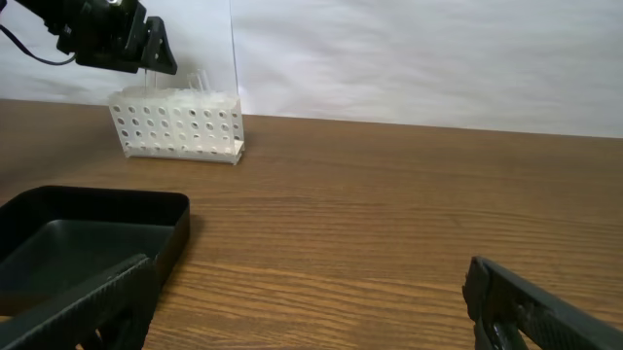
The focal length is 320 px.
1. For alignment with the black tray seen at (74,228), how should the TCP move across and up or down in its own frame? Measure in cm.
26.8 centimeters to the left / 14.4 centimeters down
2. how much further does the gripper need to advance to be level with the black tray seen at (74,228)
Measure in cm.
~20.6 centimeters
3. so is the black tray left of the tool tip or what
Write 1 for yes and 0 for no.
1
